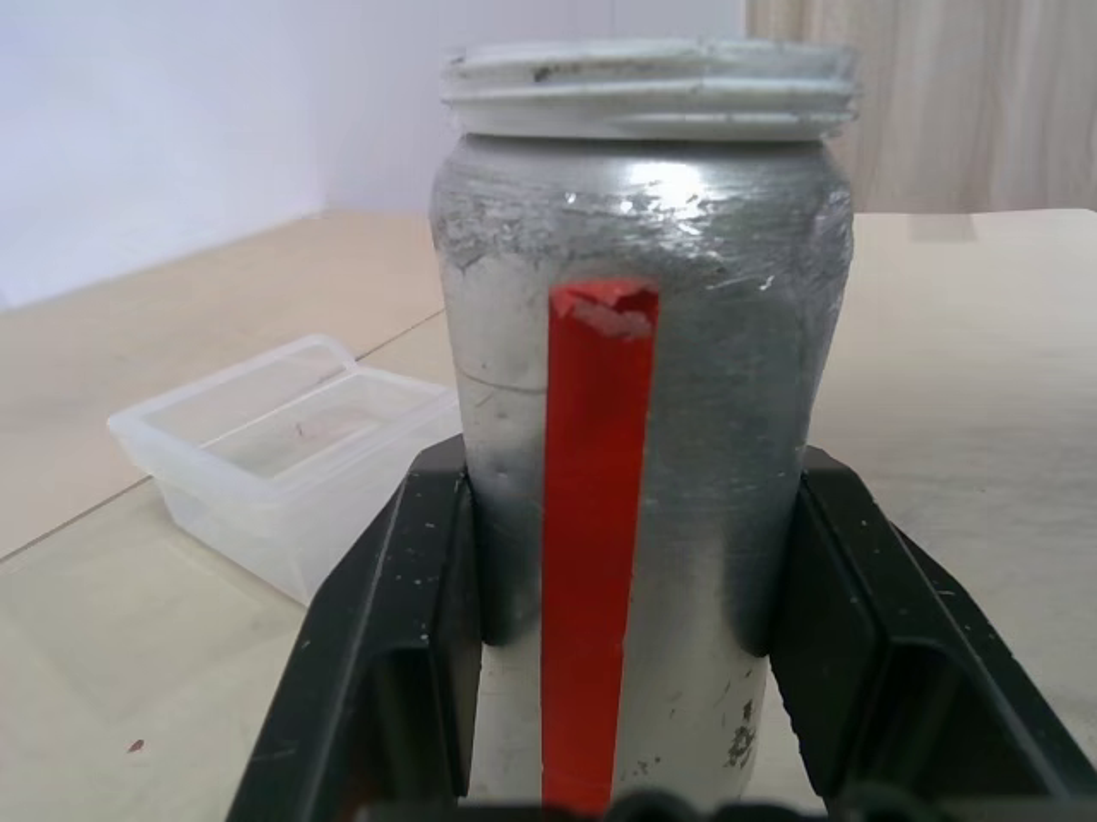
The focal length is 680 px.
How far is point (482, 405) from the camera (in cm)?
7.0
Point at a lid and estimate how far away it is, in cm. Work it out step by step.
Location: (600, 89)
Edge pixels: (443, 89), (856, 89)
Size in the image = 856 − 443 = 413 px
Actual size ≈ 3.8 cm
Depth = focal length × actual size / size in the image = 680 × 3.8 / 413 = 6.3 cm
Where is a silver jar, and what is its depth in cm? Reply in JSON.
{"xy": [669, 163], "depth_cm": 5.8}
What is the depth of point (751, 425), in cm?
6.5
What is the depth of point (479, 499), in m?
0.077
